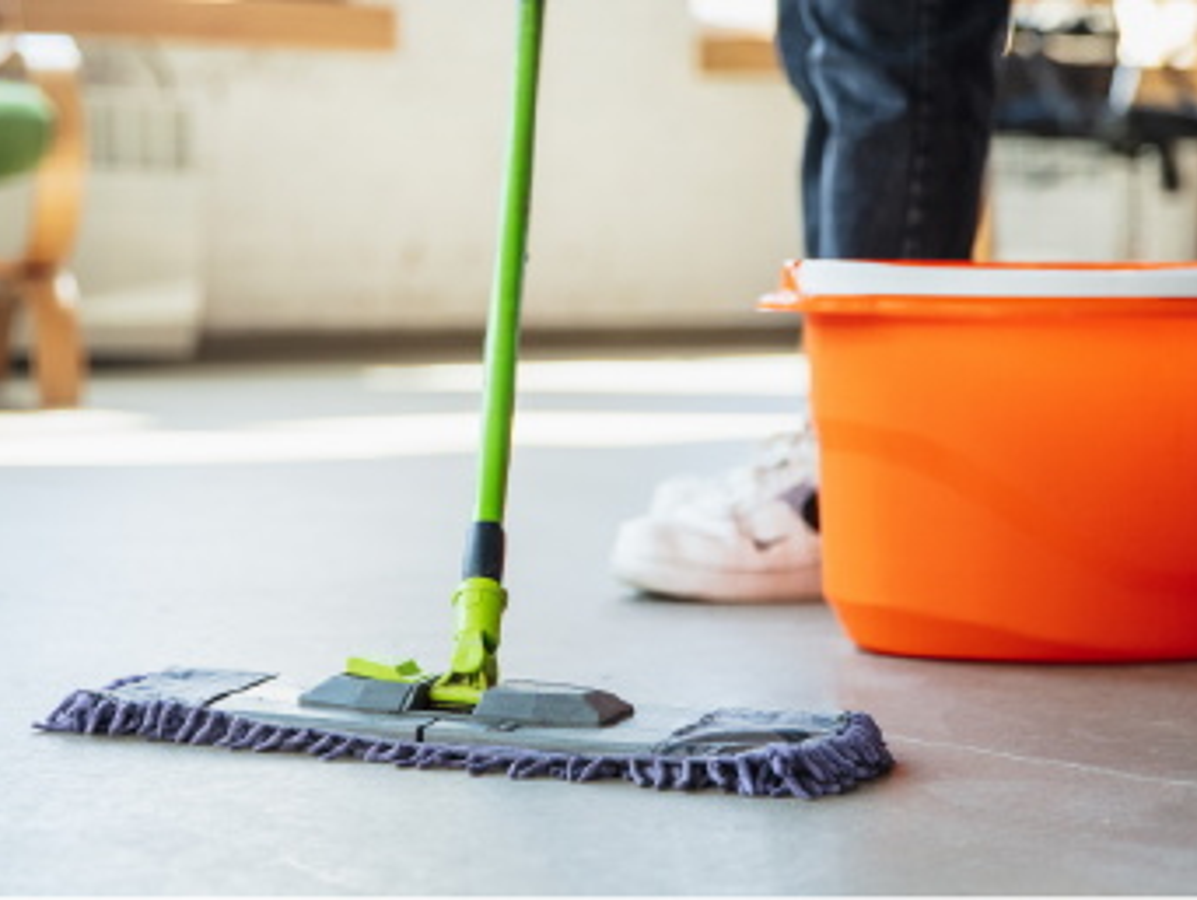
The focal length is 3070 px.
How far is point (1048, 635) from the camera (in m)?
1.997
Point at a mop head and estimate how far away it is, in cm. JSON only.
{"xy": [463, 747], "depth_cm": 175.1}
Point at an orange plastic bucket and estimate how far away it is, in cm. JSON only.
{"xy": [1079, 453], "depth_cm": 198.3}
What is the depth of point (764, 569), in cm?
221.2
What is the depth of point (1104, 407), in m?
1.980
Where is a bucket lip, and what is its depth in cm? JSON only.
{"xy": [1079, 281], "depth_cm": 195.5}
